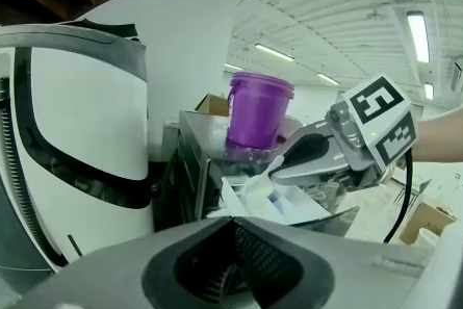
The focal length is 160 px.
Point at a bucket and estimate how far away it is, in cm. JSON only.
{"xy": [259, 97], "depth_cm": 34.0}
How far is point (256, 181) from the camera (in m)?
0.23
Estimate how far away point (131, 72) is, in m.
0.32
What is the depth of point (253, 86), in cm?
33.6
